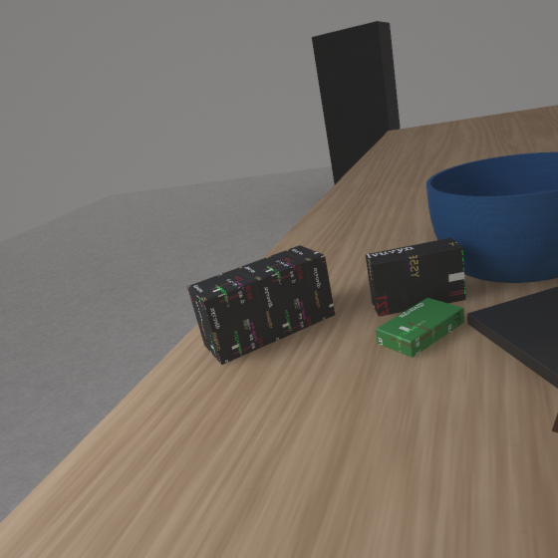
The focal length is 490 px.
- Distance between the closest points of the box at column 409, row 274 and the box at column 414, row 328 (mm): 9
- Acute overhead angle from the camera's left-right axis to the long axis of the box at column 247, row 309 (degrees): 28
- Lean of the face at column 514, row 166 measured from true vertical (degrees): 1
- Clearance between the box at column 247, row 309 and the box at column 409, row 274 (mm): 39
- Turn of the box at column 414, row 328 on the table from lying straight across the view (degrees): 36
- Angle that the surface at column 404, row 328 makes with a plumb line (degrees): 90
